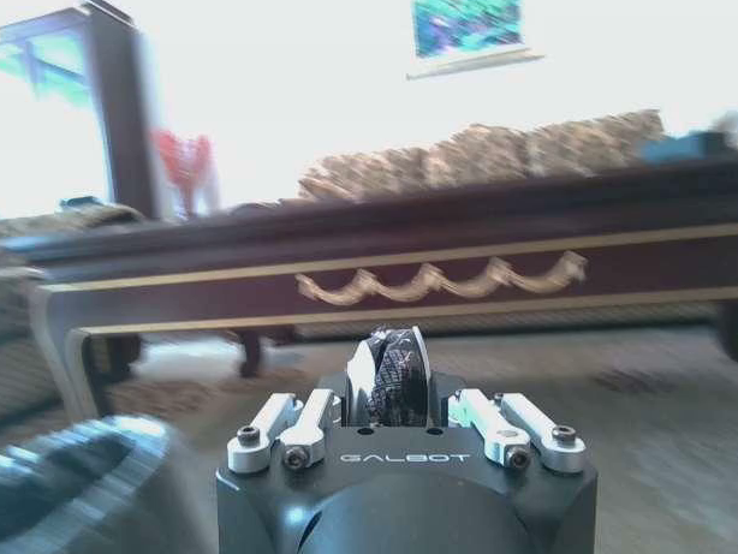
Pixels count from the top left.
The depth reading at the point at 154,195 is 10.6 feet.
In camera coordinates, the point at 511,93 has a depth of 8.7 feet.
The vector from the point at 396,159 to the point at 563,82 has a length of 3.3 feet.
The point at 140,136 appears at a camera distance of 10.3 feet.
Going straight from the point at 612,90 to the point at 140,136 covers 9.5 feet.
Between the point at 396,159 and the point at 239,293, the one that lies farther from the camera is the point at 396,159.
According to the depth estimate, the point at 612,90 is 8.3 feet from the camera.
